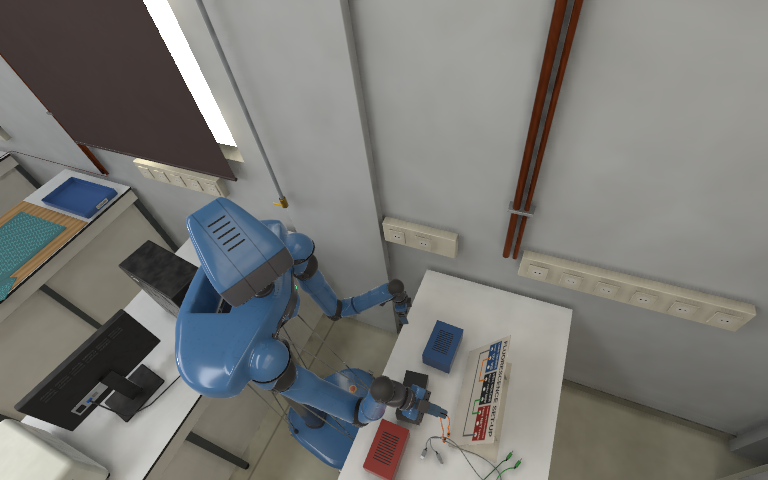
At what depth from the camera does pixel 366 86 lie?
144.8 centimetres

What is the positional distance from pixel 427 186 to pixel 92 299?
8.895 feet

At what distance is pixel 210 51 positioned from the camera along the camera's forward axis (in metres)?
1.625

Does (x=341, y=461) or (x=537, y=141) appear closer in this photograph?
(x=537, y=141)

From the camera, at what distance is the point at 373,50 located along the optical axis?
132.8cm

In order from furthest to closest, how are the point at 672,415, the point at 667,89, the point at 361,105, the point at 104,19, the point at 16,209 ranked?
1. the point at 16,209
2. the point at 672,415
3. the point at 104,19
4. the point at 361,105
5. the point at 667,89

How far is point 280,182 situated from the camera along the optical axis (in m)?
2.043

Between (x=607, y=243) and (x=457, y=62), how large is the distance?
92.2 centimetres

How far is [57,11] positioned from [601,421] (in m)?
3.547

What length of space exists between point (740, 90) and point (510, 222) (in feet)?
2.589

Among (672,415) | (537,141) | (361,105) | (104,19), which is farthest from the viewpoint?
(672,415)

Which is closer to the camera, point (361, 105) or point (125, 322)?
point (361, 105)

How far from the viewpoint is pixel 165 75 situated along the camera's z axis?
175.0cm

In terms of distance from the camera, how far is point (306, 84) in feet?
4.882

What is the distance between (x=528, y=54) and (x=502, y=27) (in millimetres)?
109

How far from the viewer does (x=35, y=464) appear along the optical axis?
57.98 inches

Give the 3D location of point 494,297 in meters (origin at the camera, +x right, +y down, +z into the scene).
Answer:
(0.566, 0.294, 2.002)

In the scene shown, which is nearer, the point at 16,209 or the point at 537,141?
the point at 537,141

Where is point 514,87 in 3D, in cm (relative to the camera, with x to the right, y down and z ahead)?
(41.1, -48.0, 123.1)

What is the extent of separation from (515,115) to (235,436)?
2233mm

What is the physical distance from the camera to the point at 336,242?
89.39 inches

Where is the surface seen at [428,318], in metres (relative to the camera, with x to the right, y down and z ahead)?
(0.224, 0.395, 1.966)

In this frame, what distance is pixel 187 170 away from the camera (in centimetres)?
240.3
